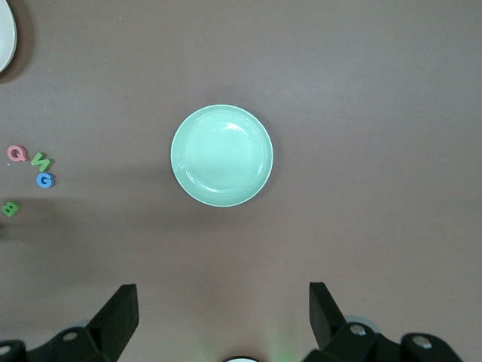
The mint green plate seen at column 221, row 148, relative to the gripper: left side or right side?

left

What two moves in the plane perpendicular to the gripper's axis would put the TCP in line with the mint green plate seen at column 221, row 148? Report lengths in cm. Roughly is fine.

3 cm to the left, then 8 cm up

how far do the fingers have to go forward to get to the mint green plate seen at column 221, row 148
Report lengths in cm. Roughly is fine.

approx. 43 cm

